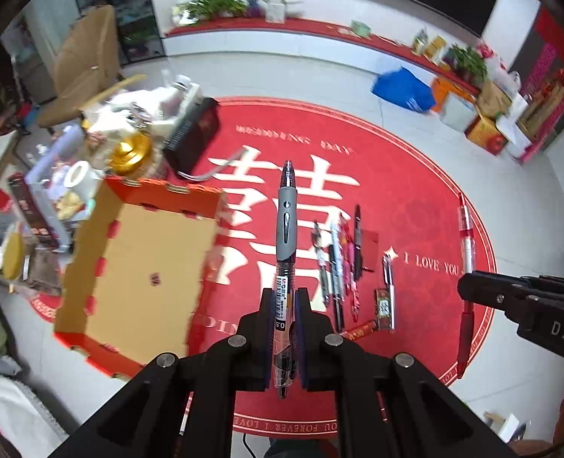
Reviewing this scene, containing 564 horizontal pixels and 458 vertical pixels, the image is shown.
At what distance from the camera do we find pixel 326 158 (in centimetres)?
42.3

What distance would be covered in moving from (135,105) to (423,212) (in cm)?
61.0

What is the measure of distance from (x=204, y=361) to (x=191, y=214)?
340mm

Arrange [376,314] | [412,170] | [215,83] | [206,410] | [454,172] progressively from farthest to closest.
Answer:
[215,83] → [454,172] → [412,170] → [376,314] → [206,410]

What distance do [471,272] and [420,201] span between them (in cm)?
32.3

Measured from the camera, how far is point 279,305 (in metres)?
0.11

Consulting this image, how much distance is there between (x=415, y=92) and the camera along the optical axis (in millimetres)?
1063

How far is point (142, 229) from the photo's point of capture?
0.36m

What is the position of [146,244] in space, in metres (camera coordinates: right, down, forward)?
(-0.232, 0.025, 0.350)

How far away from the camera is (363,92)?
47.64 inches

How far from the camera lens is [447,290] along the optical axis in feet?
1.03

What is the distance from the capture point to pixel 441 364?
0.863 feet

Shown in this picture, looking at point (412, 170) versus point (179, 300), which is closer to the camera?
point (179, 300)

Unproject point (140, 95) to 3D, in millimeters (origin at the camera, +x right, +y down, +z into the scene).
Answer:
(-316, -302, 387)

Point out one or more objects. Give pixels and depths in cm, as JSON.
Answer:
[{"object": "silver pen", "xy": [391, 281], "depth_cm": 32.5}, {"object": "open red cardboard box", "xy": [137, 266], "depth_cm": 33.3}, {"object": "grey pen", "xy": [286, 221], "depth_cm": 11.7}, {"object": "round red mat", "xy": [421, 191], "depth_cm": 39.5}, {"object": "gold lid", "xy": [130, 153], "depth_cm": 31.6}, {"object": "small printed packet", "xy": [381, 306], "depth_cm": 31.0}]

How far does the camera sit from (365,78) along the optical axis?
128.1 cm

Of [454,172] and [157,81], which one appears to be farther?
[157,81]

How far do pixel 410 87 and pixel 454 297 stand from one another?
131.5 cm
